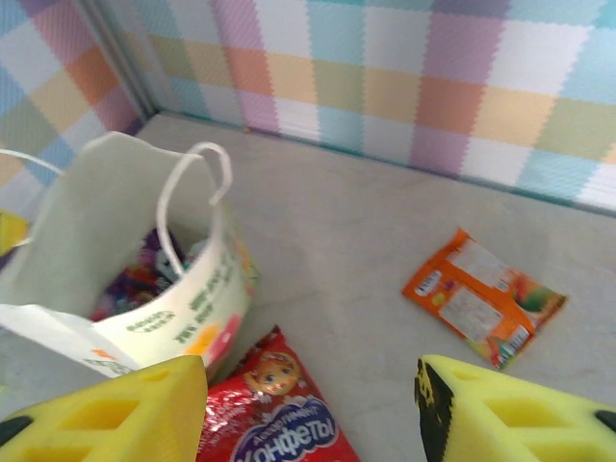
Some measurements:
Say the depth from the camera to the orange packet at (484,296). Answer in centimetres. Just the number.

48.0

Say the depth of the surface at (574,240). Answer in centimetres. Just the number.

54.5

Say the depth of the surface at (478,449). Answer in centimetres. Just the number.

6.1

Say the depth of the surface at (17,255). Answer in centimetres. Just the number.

33.9

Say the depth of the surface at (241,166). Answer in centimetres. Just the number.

71.7

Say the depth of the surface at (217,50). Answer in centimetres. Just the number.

67.4

